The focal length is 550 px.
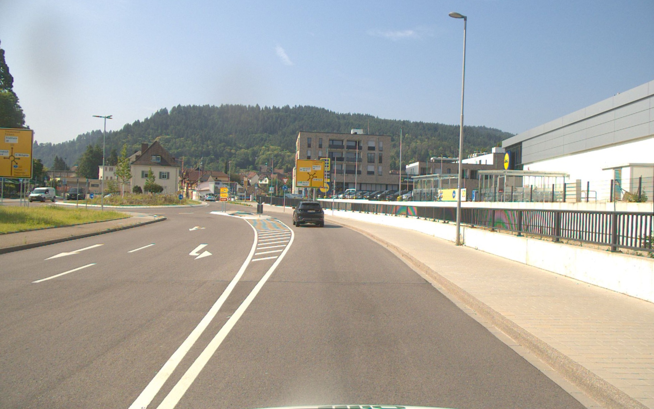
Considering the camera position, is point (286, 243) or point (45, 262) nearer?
point (45, 262)

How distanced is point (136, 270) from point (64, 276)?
150cm

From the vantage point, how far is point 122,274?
1139 centimetres

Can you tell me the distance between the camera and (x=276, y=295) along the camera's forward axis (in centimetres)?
914

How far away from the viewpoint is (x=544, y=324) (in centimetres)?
665

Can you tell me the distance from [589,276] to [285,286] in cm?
579

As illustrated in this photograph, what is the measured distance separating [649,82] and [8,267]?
33175 millimetres

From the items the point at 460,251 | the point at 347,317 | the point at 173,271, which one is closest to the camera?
the point at 347,317

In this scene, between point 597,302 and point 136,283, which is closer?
point 597,302

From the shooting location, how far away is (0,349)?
562 centimetres

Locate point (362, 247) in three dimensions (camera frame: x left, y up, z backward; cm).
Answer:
(-107, -156, -1957)

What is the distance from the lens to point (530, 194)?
44.1 meters

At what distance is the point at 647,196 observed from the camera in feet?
81.1

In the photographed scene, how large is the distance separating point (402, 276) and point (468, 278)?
1.62 metres

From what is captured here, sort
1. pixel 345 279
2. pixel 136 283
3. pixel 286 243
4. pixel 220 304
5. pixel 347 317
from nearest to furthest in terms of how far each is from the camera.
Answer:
pixel 347 317, pixel 220 304, pixel 136 283, pixel 345 279, pixel 286 243

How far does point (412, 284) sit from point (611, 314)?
3975mm

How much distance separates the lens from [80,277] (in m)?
10.9

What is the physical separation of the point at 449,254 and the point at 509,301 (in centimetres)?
777

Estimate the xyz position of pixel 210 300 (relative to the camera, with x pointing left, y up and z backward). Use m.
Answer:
(1.90, -1.47, -8.56)

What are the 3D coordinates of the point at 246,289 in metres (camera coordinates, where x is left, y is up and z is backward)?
(1.55, -1.51, -9.91)

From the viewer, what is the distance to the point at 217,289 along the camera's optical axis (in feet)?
31.6

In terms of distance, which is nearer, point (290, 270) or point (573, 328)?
point (573, 328)

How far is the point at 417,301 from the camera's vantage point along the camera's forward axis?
8826 millimetres
